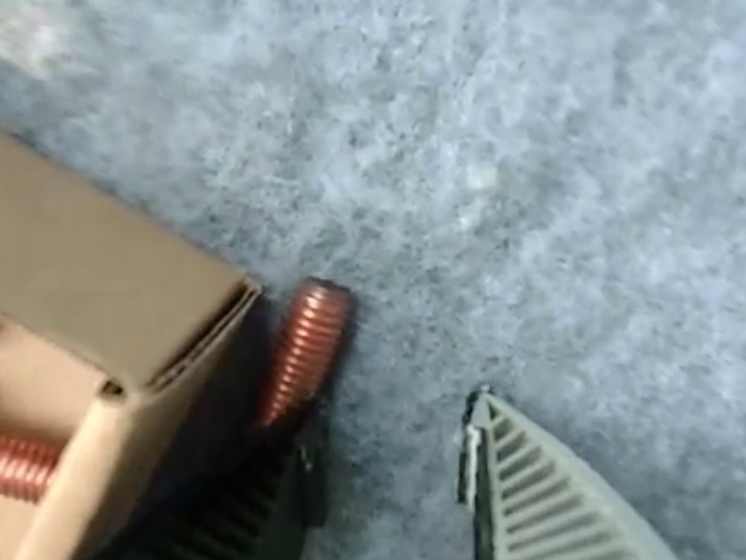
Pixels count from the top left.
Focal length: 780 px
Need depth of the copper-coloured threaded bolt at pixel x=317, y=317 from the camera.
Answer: Roughly 0.118 metres from the viewpoint.
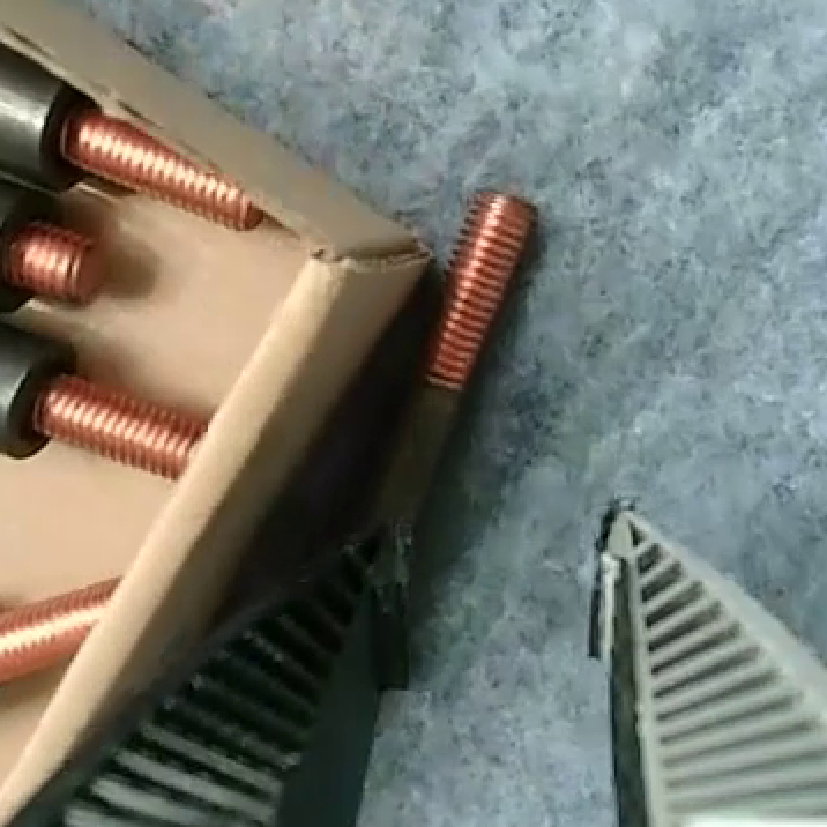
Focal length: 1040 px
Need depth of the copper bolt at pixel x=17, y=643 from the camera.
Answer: Roughly 0.153 metres from the viewpoint.
